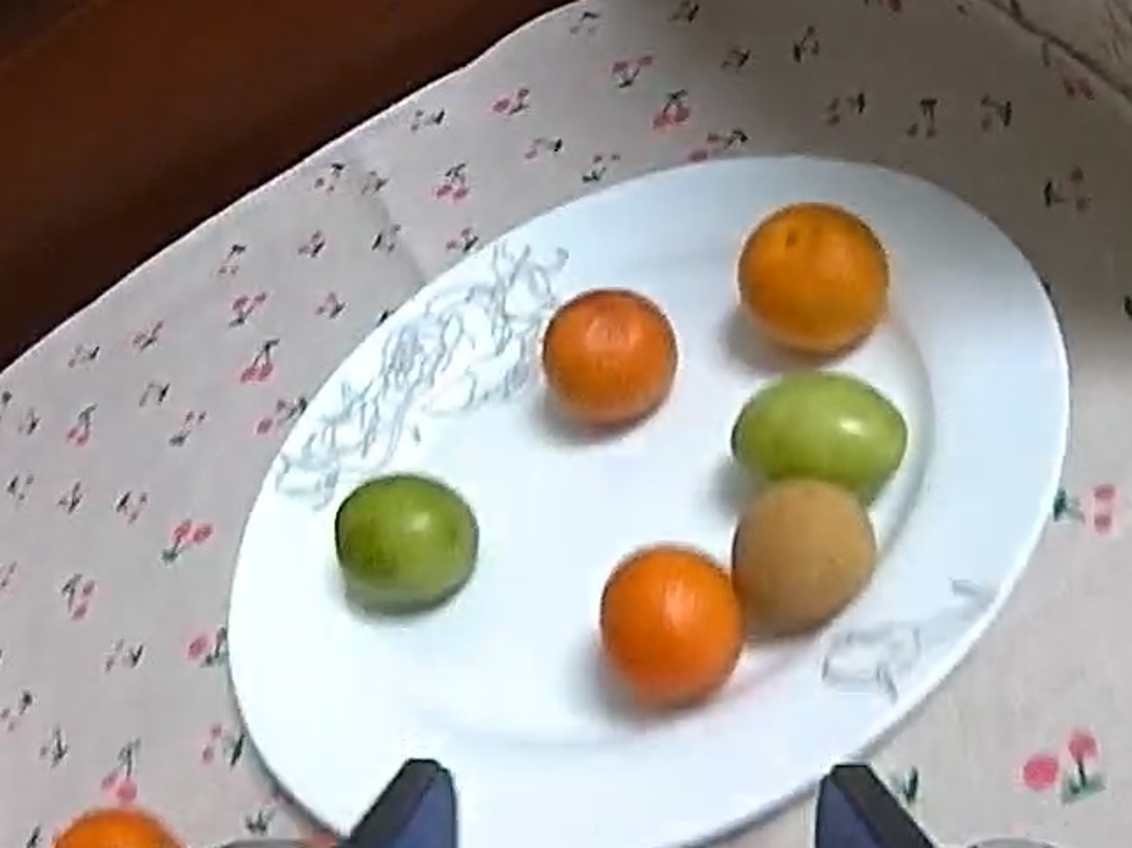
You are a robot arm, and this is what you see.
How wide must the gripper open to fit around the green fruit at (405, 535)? ~3.2 centimetres
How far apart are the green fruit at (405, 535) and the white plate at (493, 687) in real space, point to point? ~3.9 centimetres
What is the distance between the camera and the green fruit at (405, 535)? ~28.5 centimetres
